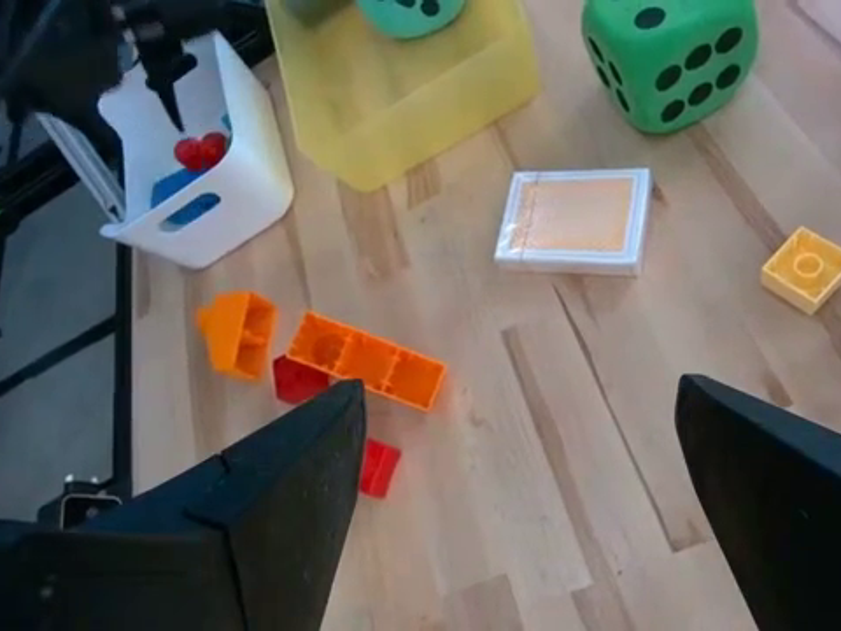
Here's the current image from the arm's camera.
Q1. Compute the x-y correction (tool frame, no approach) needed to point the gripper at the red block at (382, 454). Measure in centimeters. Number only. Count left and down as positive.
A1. 7, 15

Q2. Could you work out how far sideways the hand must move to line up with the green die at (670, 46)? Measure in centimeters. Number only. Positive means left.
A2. -9

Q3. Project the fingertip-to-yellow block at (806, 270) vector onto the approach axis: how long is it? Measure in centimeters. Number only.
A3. 19

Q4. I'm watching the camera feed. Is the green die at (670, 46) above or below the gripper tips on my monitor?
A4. above

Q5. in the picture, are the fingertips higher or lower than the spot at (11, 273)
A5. lower

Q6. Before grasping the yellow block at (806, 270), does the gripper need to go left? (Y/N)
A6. N

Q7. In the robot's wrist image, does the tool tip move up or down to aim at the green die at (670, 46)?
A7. up

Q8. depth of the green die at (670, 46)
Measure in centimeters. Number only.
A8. 31

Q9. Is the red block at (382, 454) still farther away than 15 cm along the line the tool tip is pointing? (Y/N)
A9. Y

